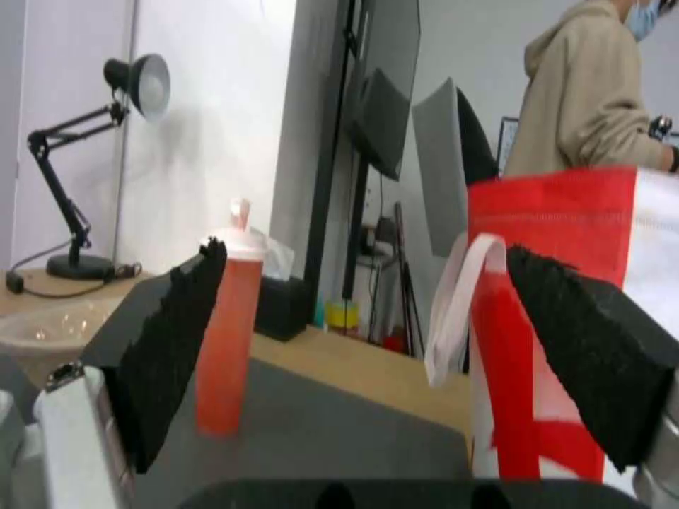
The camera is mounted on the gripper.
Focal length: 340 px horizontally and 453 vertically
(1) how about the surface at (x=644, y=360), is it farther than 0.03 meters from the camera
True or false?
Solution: True.
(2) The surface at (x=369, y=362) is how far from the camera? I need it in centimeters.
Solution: The surface at (x=369, y=362) sits about 80.6 centimeters away.
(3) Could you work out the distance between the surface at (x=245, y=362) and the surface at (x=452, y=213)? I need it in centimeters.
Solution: Around 151.4 centimeters.
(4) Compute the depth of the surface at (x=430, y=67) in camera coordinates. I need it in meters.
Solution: 2.791 meters from the camera.
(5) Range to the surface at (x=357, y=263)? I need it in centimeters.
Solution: It's 193.2 centimeters away.
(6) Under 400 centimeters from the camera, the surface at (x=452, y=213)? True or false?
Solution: True.
